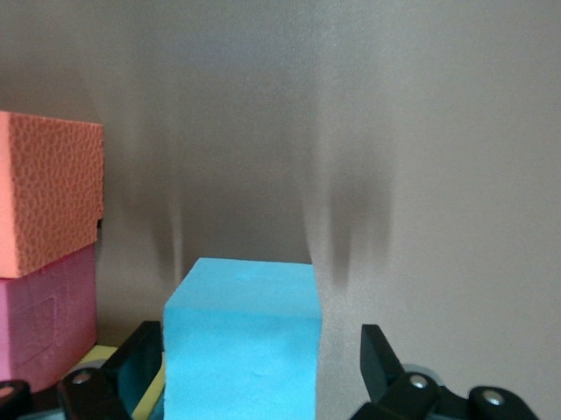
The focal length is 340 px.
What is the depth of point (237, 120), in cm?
16.8
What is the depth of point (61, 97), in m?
0.166
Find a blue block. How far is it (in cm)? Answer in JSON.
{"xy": [243, 336], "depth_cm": 12.5}
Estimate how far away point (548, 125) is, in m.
0.169
